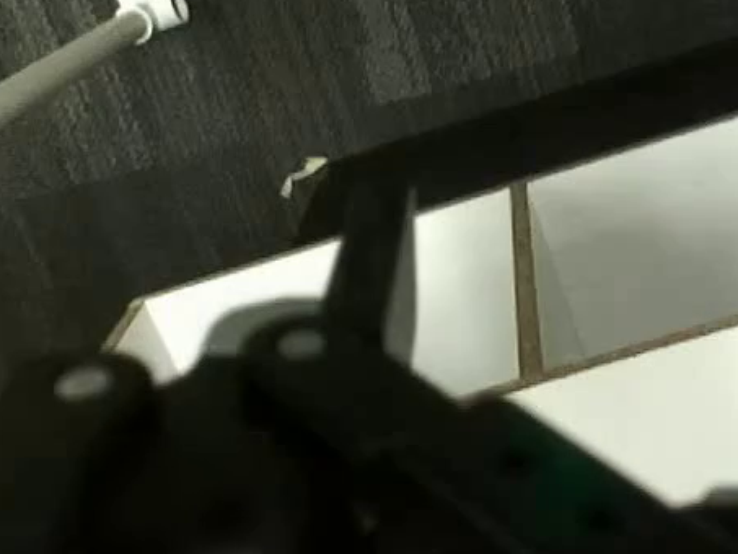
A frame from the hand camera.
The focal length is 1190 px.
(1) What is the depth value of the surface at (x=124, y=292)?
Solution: Maybe 1632 millimetres.
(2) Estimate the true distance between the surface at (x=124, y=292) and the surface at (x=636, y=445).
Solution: The distance is about 1139 millimetres.
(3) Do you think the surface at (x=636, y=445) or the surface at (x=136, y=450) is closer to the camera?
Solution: The surface at (x=136, y=450) is closer.
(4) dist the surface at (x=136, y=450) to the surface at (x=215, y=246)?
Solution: About 1492 millimetres, straight-line.
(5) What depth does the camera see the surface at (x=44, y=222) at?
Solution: Roughly 1597 millimetres from the viewpoint.
